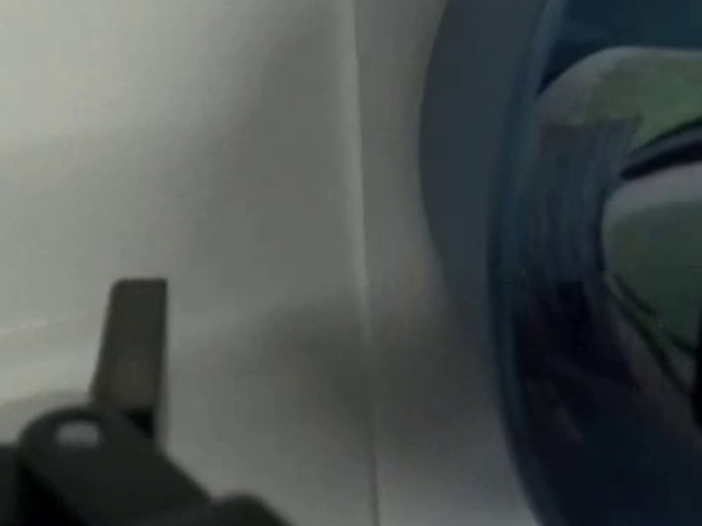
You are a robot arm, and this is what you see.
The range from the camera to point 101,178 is 20 cm.
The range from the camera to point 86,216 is 20 cm.
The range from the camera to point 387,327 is 24 cm.
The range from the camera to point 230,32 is 20 cm.
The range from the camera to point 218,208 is 21 cm.
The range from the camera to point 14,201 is 19 cm.
